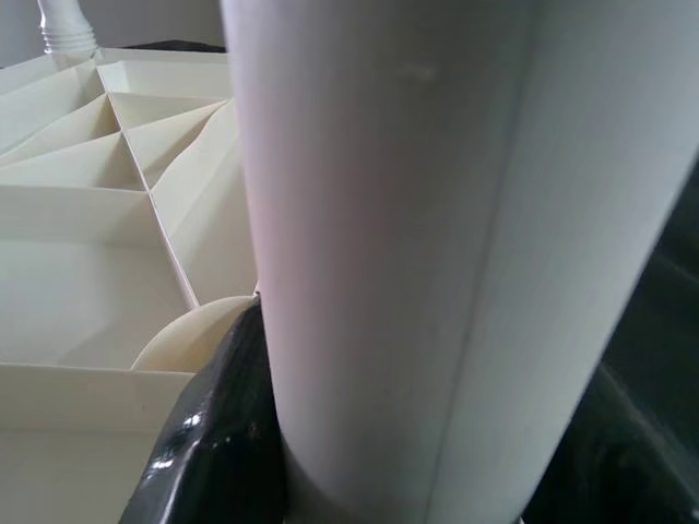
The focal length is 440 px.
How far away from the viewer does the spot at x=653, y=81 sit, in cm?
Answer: 4.0cm
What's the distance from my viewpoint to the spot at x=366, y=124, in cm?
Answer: 4.4cm
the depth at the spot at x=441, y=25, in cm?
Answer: 3.8cm
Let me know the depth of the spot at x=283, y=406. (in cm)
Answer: 5.8cm
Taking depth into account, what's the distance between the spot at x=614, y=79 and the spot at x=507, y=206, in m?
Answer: 0.014m
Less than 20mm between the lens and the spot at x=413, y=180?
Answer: no
